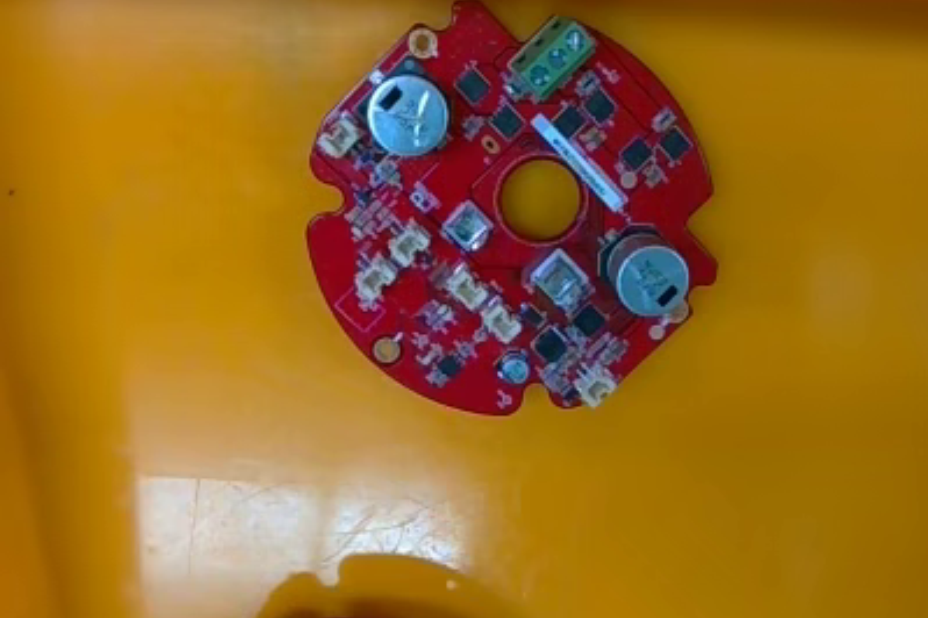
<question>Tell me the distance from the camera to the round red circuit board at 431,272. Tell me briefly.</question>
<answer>Its depth is about 21.0 centimetres.</answer>
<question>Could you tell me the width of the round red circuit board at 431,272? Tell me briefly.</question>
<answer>9.1 centimetres or so.</answer>
